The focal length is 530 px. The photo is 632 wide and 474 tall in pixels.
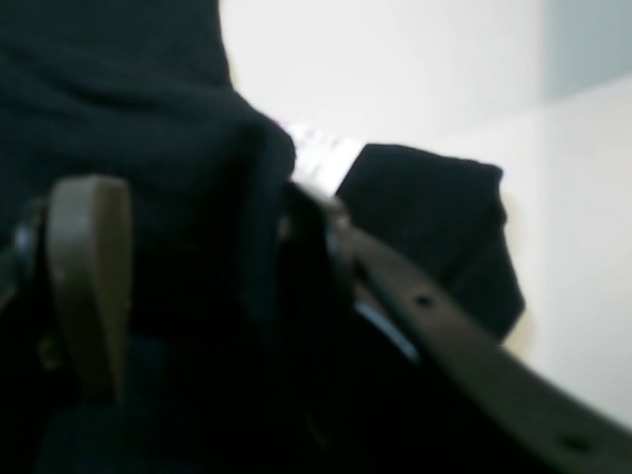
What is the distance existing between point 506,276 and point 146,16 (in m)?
0.125

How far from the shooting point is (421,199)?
152mm

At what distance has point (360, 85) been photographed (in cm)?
18.6

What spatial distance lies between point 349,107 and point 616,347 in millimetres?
108

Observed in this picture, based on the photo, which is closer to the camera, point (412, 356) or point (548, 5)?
point (412, 356)

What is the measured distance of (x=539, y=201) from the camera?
188 mm

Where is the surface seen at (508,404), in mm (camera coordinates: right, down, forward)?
(21, 19, 65)

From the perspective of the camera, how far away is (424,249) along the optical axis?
0.149 m

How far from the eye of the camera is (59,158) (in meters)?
0.124

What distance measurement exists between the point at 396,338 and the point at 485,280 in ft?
0.257

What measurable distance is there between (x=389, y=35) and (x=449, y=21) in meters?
0.023

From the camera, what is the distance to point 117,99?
0.131 meters

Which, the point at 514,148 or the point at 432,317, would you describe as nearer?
the point at 432,317

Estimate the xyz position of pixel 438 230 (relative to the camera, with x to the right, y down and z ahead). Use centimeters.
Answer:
(3.1, -0.1, 15.1)

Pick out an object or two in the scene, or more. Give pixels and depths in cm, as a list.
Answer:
- small white tag (321, 157): 16.0 cm

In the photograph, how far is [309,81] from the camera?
7.16 inches

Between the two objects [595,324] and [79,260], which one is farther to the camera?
[595,324]

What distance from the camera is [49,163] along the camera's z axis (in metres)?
0.123
